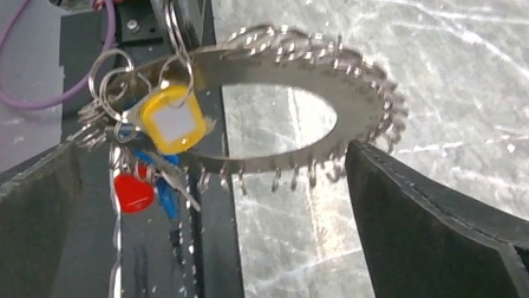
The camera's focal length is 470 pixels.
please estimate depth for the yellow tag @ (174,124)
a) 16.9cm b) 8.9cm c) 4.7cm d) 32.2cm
a) 16.9cm
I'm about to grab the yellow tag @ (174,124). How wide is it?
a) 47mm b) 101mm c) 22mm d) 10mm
c) 22mm
